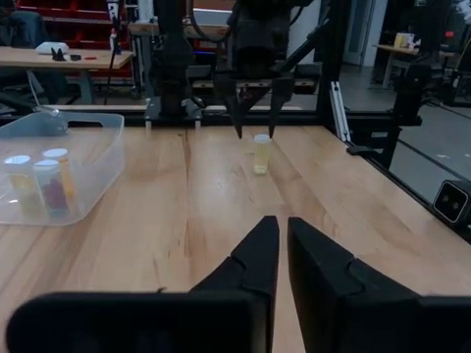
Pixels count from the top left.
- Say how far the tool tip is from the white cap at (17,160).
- Around 15.3 in to the white cap at (17,160).
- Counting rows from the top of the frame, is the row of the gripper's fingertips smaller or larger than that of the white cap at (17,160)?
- The row number is larger for the gripper's fingertips.
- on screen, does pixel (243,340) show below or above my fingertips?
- In the frame, pixel (243,340) is below the fingertips.
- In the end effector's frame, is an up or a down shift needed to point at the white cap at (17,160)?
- In the tool frame, pointing straight at the white cap at (17,160) requires the gripper to move down.
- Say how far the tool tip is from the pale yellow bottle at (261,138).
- Around 15.6 in to the pale yellow bottle at (261,138).
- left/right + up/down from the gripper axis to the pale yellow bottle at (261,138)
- Aligning the claw with the pale yellow bottle at (261,138) in the gripper's frame takes 0.3 in left and 2.1 in down.
